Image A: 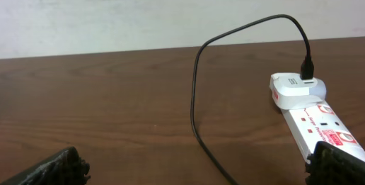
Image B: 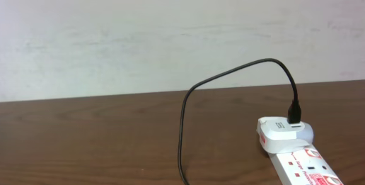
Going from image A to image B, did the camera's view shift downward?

No.

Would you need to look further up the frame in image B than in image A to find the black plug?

No.

